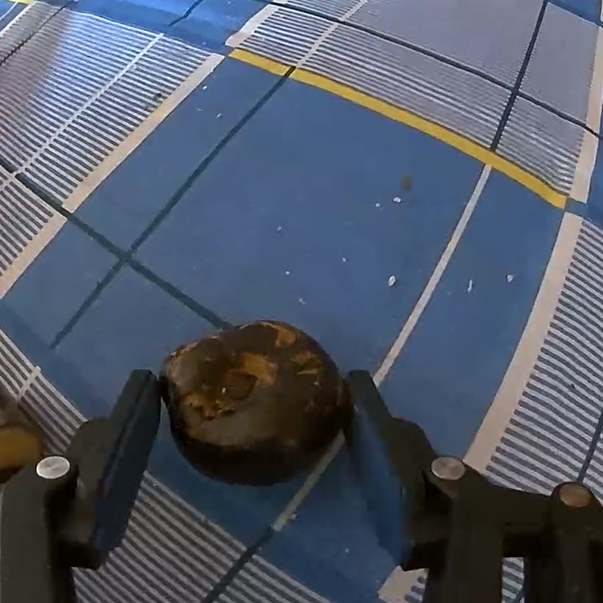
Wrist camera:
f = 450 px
In the real world, how wide is the dark round fruit at (256, 398)? No need to be exact. Don't use digits. four centimetres
From the camera, how far is the dark round fruit at (256, 398)? No need to be exact. Don't use digits. ten centimetres
